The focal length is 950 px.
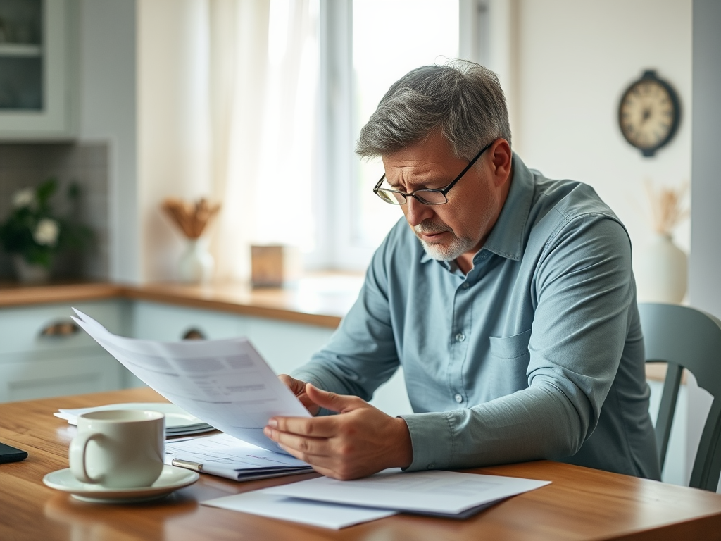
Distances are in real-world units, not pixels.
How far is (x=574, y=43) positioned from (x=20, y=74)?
6.61ft

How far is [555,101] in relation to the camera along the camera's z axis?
2955 mm

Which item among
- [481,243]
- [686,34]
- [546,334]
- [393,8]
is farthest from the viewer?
[393,8]

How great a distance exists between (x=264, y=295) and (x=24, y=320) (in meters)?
0.80

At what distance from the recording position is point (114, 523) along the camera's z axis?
3.34ft

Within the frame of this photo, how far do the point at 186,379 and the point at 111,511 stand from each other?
0.18 metres

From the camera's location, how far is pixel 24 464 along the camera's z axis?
1269 millimetres

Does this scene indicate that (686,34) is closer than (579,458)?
No

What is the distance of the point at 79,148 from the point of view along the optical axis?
3.69 m

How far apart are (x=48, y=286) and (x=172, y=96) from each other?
0.81m

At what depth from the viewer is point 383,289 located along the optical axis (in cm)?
186

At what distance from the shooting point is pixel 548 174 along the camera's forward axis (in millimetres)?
2988

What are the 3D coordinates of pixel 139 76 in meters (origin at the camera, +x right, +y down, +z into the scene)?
(-0.78, -0.68, 3.34)

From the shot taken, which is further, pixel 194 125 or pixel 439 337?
pixel 194 125

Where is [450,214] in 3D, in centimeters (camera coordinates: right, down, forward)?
(15, -10, 162)

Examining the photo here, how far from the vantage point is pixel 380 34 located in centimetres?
347

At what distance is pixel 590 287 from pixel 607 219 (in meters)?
0.16

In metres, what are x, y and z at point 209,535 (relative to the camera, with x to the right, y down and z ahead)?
(-0.15, 0.27, 0.97)

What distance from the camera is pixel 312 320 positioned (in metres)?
2.65

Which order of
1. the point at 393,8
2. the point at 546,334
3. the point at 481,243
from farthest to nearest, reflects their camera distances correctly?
the point at 393,8 → the point at 481,243 → the point at 546,334

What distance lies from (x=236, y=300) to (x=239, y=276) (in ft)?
1.92

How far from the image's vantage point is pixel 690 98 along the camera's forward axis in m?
2.63

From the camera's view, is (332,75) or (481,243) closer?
(481,243)
